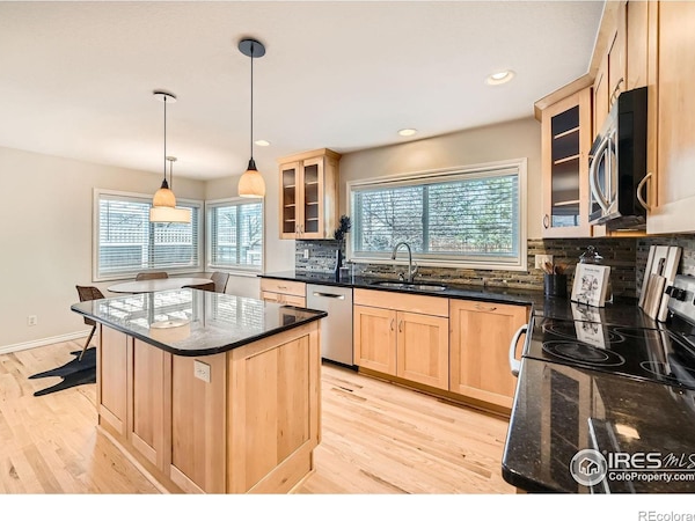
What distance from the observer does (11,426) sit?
2188 mm

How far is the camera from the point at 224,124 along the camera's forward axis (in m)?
2.85

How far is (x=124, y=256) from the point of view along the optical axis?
4546mm

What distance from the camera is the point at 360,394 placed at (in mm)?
2739

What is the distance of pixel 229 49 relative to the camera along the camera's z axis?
1.75 metres

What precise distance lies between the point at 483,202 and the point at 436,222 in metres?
0.48

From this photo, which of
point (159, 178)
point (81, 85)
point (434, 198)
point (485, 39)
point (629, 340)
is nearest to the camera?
point (629, 340)

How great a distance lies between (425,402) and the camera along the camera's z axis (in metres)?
2.62

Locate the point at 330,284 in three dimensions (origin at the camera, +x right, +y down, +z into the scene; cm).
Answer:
(-17, 24, 322)

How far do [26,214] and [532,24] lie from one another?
16.8 ft

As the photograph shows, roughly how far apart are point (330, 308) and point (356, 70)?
6.95 feet

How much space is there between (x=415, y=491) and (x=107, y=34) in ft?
9.32

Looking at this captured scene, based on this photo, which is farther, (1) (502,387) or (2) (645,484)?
(1) (502,387)

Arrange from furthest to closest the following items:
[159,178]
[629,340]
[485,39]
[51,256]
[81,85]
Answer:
[159,178]
[51,256]
[81,85]
[485,39]
[629,340]

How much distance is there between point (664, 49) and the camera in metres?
0.87

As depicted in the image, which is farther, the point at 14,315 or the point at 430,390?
the point at 14,315

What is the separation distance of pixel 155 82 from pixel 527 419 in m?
2.67

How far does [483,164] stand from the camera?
9.61 feet

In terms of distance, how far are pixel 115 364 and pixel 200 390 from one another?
3.02ft

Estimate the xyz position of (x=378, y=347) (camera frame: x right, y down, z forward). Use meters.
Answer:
(0.28, 0.81, 2.97)

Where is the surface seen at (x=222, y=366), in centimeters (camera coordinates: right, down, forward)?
(-53, 45, 135)

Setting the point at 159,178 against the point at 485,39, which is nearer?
the point at 485,39

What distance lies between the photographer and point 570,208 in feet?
7.08
